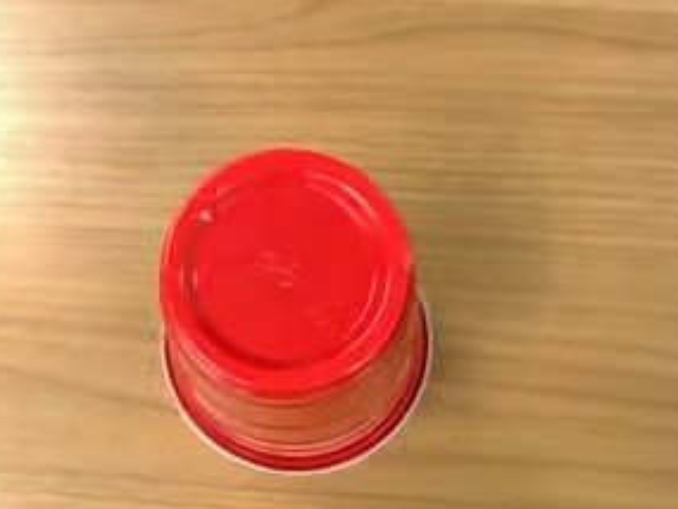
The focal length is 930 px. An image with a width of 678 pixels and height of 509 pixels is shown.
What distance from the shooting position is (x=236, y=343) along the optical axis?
0.23 meters

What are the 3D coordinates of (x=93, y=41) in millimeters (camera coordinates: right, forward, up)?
(-96, 368, 82)

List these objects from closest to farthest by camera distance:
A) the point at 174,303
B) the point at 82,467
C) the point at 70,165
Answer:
the point at 174,303, the point at 82,467, the point at 70,165

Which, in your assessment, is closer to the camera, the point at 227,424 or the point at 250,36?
the point at 227,424

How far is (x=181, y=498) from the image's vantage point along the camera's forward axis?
0.32 m

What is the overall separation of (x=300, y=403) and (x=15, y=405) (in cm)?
15.0

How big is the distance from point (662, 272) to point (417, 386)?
101 mm

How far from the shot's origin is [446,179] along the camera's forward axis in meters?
0.36

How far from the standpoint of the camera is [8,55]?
14.39 inches

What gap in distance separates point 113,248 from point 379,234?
0.15 meters

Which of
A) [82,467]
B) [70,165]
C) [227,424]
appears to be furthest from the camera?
[70,165]

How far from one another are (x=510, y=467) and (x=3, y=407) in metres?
0.19

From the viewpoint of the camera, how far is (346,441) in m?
0.30

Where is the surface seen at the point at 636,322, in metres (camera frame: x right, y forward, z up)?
(0.109, 0.346, -0.026)

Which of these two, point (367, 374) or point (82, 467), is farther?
point (82, 467)

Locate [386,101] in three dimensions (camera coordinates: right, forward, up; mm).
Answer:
(17, 365, 57)

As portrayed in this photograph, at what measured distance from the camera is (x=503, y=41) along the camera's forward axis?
372 mm

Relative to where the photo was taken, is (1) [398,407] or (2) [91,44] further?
(2) [91,44]

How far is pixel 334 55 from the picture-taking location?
1.210 ft

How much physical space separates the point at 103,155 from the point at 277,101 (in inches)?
2.74

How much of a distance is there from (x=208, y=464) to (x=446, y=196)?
0.438ft

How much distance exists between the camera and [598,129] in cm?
36.4

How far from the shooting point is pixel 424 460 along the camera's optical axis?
0.33 metres
